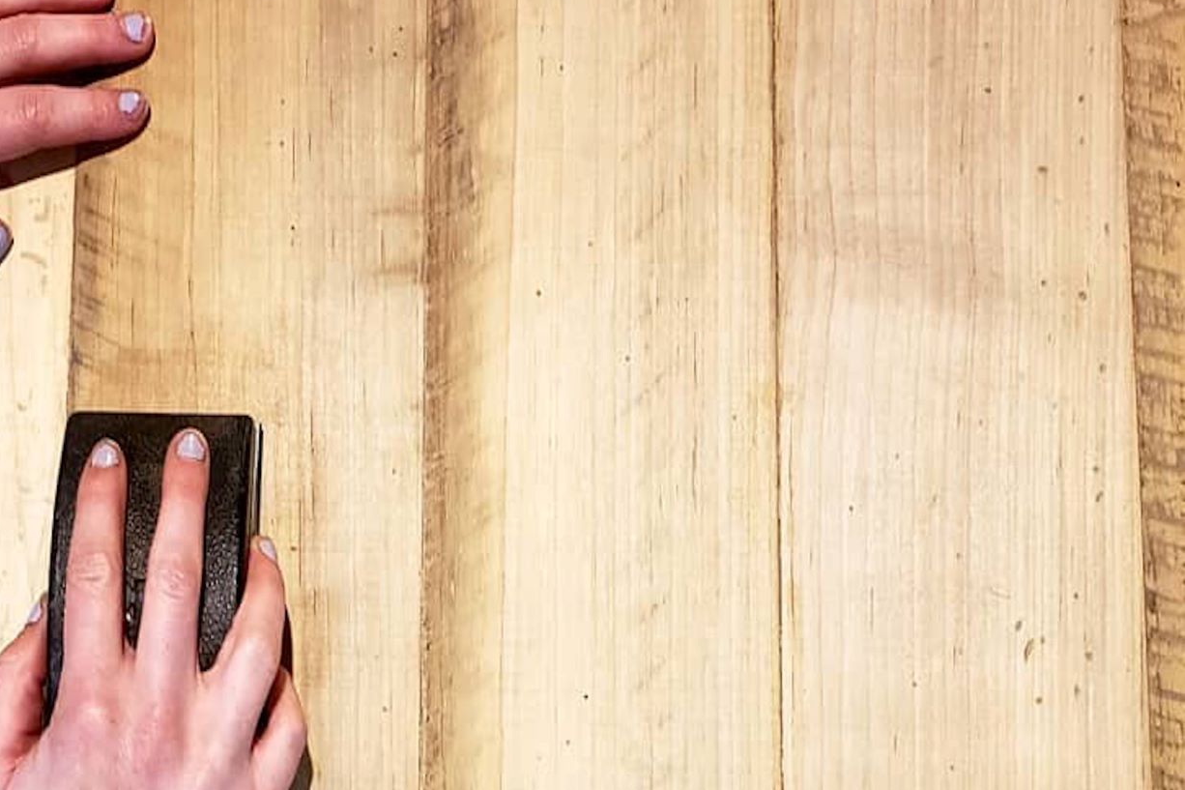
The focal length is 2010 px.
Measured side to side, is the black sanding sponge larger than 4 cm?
yes

